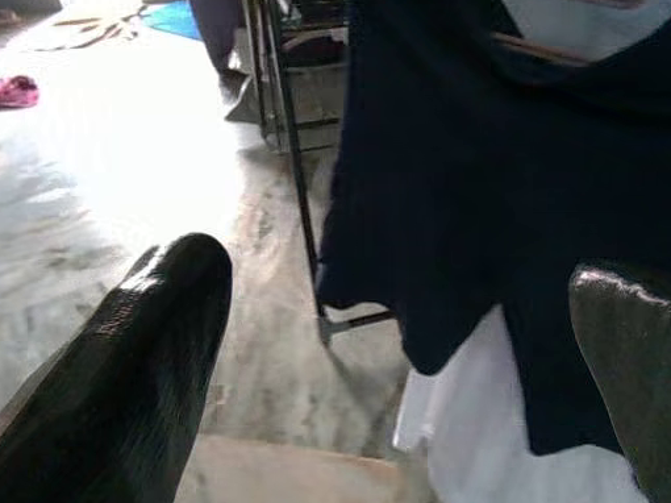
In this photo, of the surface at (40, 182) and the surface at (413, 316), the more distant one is the surface at (40, 182).
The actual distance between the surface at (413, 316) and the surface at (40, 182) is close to 120 cm.
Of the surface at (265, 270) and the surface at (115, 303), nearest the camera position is the surface at (115, 303).
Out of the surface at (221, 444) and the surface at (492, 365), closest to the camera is the surface at (492, 365).
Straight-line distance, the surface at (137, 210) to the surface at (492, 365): 101 cm.
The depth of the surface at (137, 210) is 131 cm.
